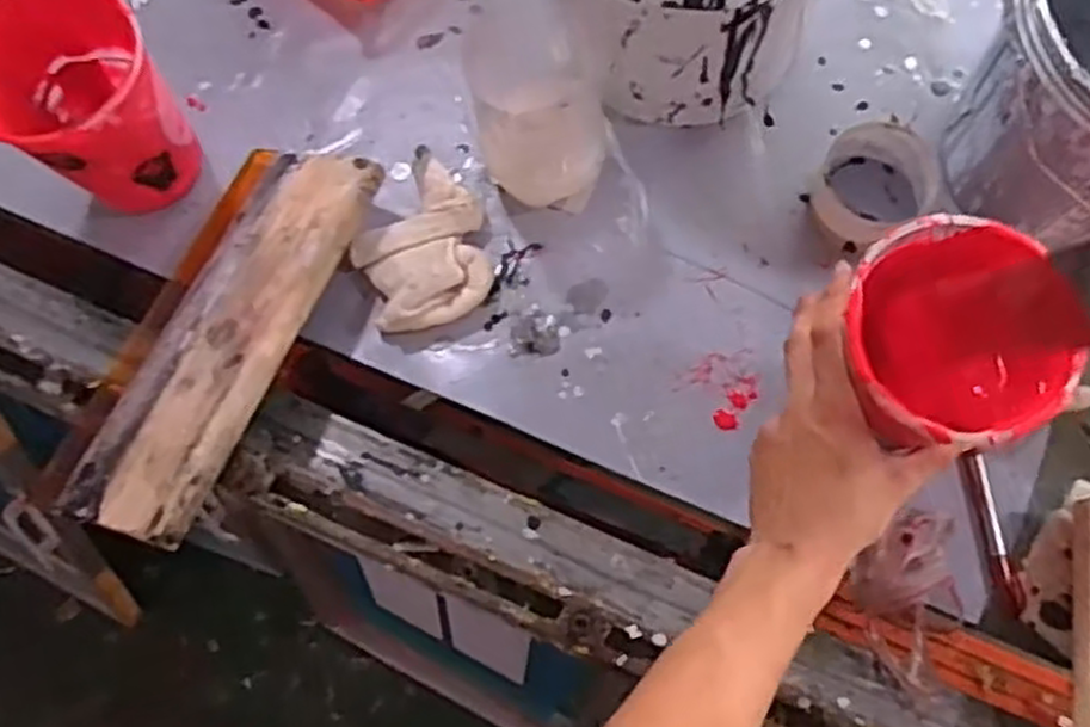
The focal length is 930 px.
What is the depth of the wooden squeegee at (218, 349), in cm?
61.3
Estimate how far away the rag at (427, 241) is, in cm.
65.8
